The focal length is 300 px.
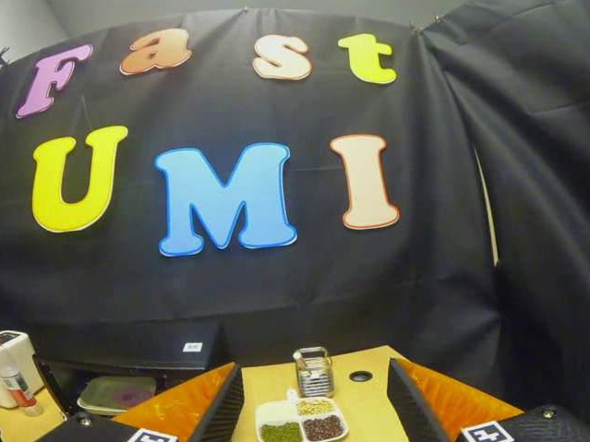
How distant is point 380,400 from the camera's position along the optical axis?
0.44 meters

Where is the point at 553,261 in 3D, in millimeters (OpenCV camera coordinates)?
(650, 99, 523)

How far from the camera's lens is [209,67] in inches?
26.36

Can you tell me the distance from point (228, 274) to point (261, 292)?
0.09m

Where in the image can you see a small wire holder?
(314, 371)

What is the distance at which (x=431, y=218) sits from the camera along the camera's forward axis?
74.2 cm

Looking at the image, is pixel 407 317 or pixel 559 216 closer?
pixel 559 216

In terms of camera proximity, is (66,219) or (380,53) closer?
(66,219)

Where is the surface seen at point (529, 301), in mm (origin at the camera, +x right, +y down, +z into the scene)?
(640, 234, 587)

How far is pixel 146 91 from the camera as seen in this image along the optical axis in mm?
632

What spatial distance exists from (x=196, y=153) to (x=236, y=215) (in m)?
0.19

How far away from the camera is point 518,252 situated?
2.059 ft

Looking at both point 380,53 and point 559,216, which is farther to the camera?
point 380,53

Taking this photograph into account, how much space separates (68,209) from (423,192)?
92.7cm

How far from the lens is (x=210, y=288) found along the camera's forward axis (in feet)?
2.06

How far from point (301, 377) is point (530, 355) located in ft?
2.25

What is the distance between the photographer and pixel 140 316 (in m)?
0.59

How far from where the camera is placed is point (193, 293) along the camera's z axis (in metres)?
0.62
